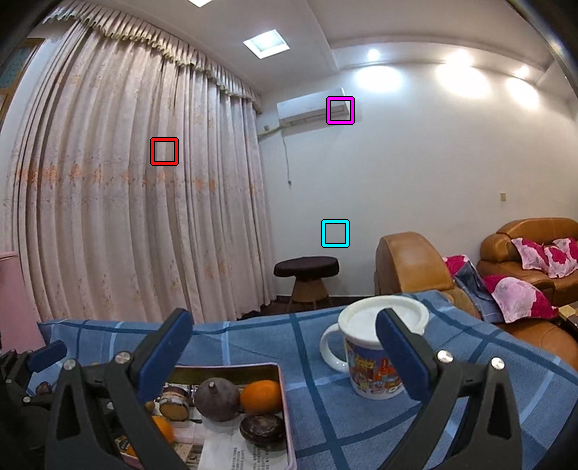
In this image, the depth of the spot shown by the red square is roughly 1.23 m.
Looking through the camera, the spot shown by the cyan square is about 2.41 m away.
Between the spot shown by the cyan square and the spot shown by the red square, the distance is 1.87 m.
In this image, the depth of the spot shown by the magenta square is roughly 2.05 m.
